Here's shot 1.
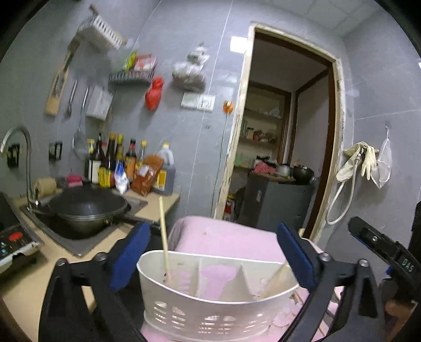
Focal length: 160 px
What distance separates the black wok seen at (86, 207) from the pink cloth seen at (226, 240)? About 42.3cm
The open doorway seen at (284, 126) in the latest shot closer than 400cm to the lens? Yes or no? Yes
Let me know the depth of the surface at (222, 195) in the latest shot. About 87.7cm
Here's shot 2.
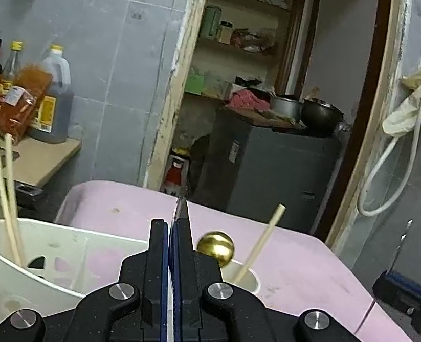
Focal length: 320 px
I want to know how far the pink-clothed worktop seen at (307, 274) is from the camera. About 48.2cm
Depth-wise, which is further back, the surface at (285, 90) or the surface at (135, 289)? The surface at (285, 90)
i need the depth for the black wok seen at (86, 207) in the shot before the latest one About 35.8cm
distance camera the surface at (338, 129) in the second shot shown About 142.6cm
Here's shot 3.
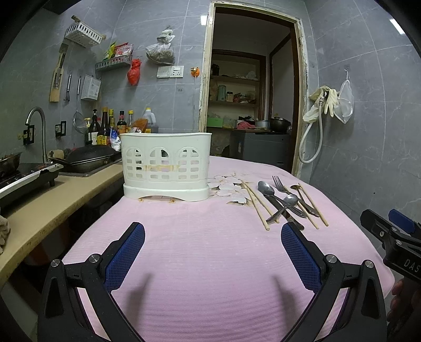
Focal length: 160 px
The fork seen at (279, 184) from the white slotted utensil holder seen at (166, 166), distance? About 29.1cm
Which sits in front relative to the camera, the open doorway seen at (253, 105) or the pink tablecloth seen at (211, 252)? The pink tablecloth
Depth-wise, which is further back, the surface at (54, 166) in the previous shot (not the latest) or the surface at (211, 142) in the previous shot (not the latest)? The surface at (211, 142) in the previous shot (not the latest)
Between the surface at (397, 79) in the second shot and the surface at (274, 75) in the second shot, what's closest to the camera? The surface at (397, 79) in the second shot
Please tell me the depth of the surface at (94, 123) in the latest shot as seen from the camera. About 75.0cm
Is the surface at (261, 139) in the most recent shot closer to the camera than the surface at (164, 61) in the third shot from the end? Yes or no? No
